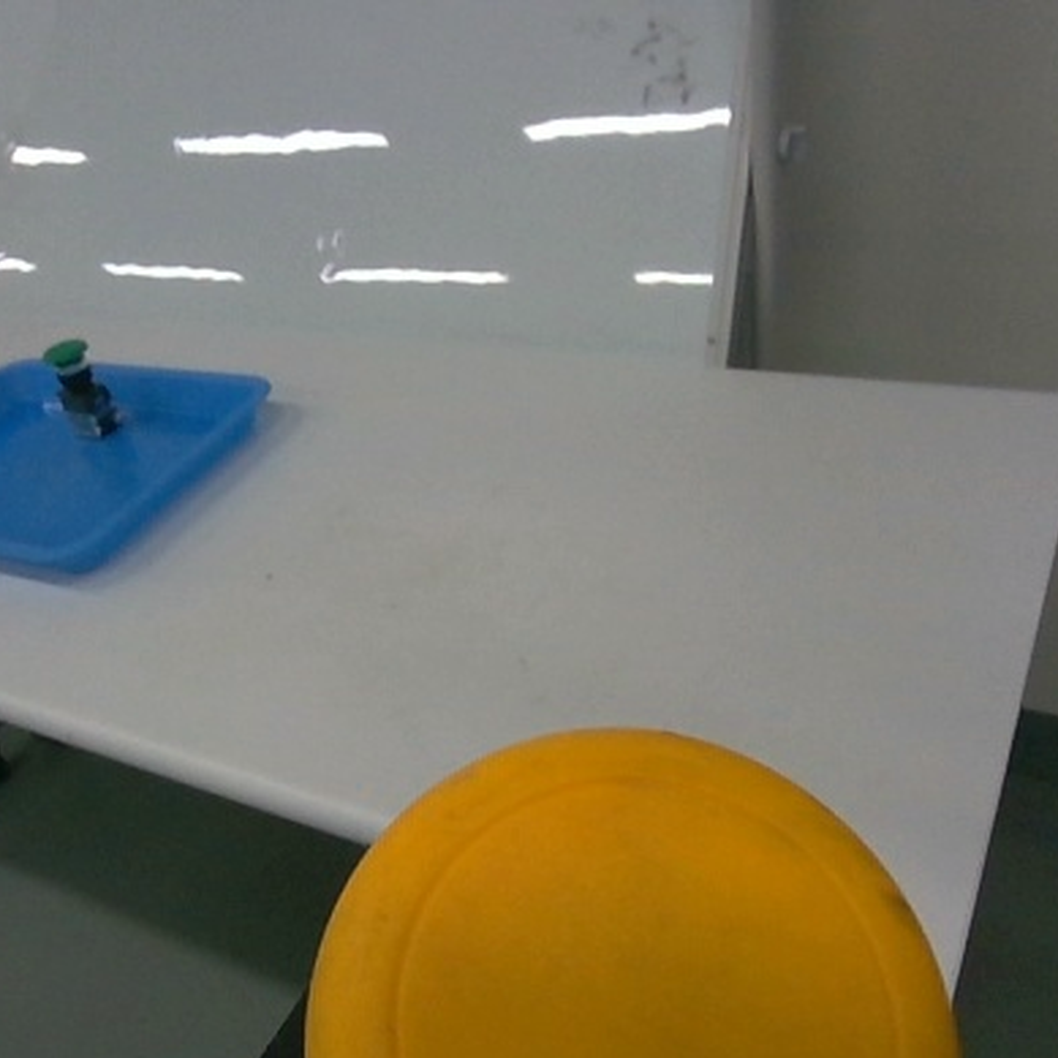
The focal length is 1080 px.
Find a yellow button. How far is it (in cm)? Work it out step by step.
Pixel: (635, 1021)
Endpoints: (305, 1017), (953, 1017)
Size in the image = 953 - 305 = 648 px
Actual size ≈ 4.0 cm
Distance = focal length · actual size / size in the image = 1080 · 4.0 / 648 = 6.7 cm
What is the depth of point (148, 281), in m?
1.103
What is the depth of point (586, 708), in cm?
57.1
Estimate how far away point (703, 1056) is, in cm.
6.4
